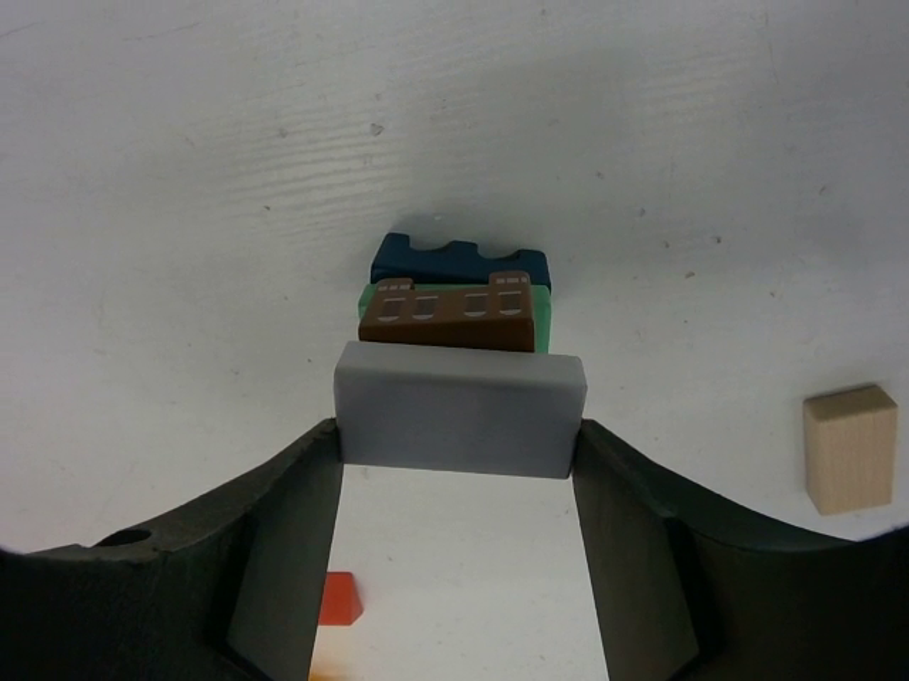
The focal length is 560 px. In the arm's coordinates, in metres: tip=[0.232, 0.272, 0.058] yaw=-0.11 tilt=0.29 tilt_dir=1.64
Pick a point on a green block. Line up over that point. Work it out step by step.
Green block: pixel (544, 294)
Going straight down, the gripper lands at: (460, 416)
Gap right in the image ~ 0.024 m
Gap up in the image ~ 0.015 m
Image right, in the arm's axes = (cos(yaw), sin(yaw)) = (cos(-0.11), sin(-0.11)) = (0.994, -0.110)
Image up, in the arm's axes = (-sin(yaw), cos(yaw)) = (0.110, 0.994)
Move = gap right * image right + gap up * image up = 0.024 * (0.994, -0.110) + 0.015 * (0.110, 0.994) = (0.026, 0.012) m
Goal = tip + move = (0.232, 0.272) + (0.026, 0.012) = (0.258, 0.284) m
Distance to move = sqrt(0.026**2 + 0.012**2) = 0.029 m
Lined up before the move (within 0.02 m)? 0.029 >= 0.02, so no
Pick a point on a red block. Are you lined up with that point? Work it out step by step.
Red block: pixel (343, 606)
Going straight down, the gripper lands at: (460, 416)
Gap right in the image ~ -0.071 m
Gap up in the image ~ -0.195 m
Image right, in the arm's axes = (cos(yaw), sin(yaw)) = (cos(-0.11), sin(-0.11)) = (0.994, -0.110)
Image up, in the arm's axes = (-sin(yaw), cos(yaw)) = (0.110, 0.994)
Move = gap right * image right + gap up * image up = -0.071 * (0.994, -0.110) + (-0.195) * (0.110, 0.994) = (-0.092, -0.186) m
Goal = tip + move = (0.232, 0.272) + (-0.092, -0.186) = (0.140, 0.086) m
Distance to move = sqrt((-0.092)**2 + (-0.186)**2) = 0.208 m
Lined up (within 0.02 m)? 0.208 >= 0.02, so no
